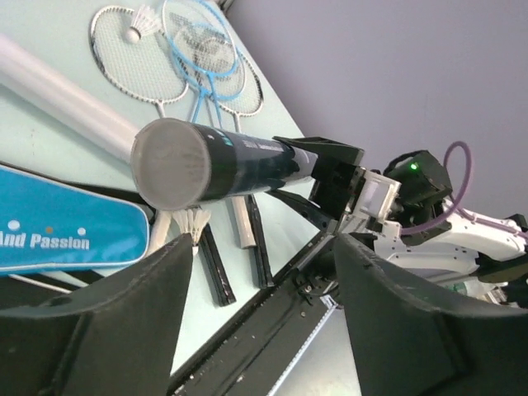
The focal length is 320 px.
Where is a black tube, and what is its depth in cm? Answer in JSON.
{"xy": [186, 164], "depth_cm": 22.3}
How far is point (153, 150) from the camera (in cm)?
22.9
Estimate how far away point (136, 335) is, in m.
0.089
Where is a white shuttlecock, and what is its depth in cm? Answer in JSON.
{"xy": [145, 24], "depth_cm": 68.0}
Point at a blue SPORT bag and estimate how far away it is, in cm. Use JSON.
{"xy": [58, 226], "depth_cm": 43.8}
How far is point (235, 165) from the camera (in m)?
0.251
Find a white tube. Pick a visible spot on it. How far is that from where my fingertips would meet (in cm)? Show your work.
Where the fingertips would meet: at (262, 238), depth ≈ 14.9 cm
White tube: at (25, 73), depth ≈ 46.3 cm
Ahead = object depth - fingertip depth = 46.3 - 14.9 = 31.4 cm
Right of the fingertips ≈ -34.9 cm
Down from the fingertips ≈ -20.1 cm
Distance = √(ahead² + right² + down²) = √(31.4² + (-34.9)² + (-20.1)²) = 51.1 cm
